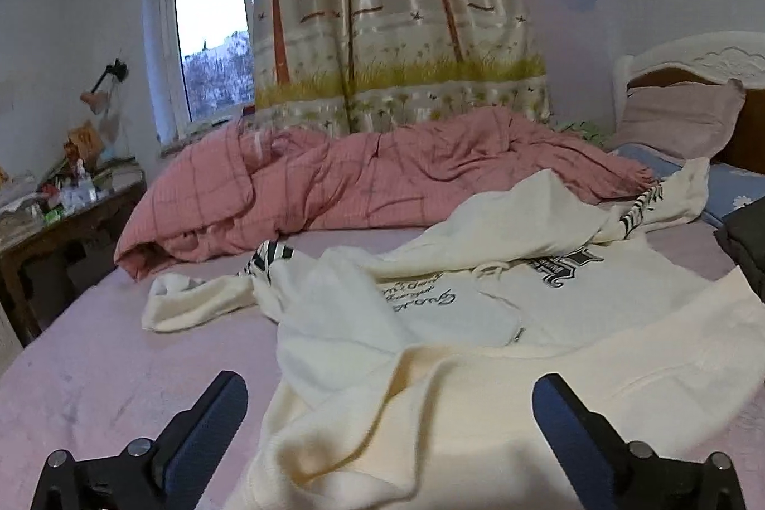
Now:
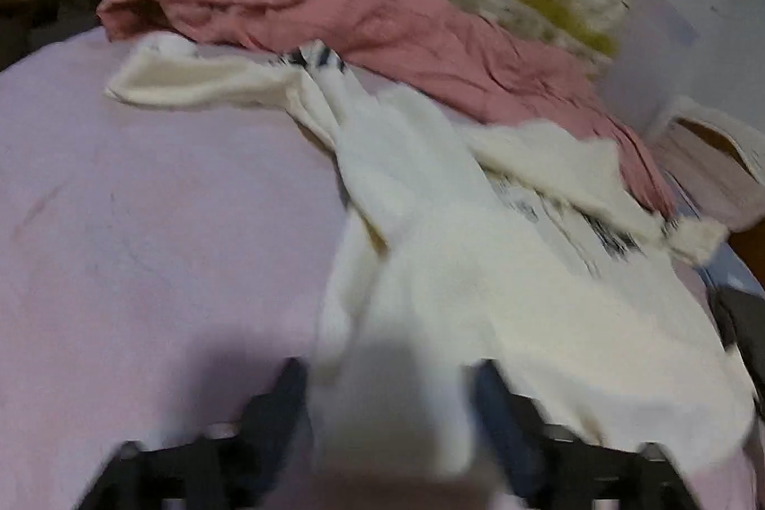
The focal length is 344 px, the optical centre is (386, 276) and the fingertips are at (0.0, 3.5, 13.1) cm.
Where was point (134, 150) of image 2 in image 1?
[169, 365]
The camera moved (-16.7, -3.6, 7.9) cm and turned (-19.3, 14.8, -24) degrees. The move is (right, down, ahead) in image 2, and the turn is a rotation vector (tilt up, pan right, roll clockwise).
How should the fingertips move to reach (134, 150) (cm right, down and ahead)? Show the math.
Same point in image 1: (169, 365)
Lens distortion: too large to triangulate
Depth ~ 20.3 cm
Right of the camera ~ -19.9 cm
Down from the camera ~ -9.9 cm
From the fingertips = (right, down, depth) - fingertips = (-19.9, -9.9, 20.3) - (0.0, 3.5, 13.1) = (-19.9, -13.4, 7.2) cm
If I closed now, would that point be between the fingertips? no
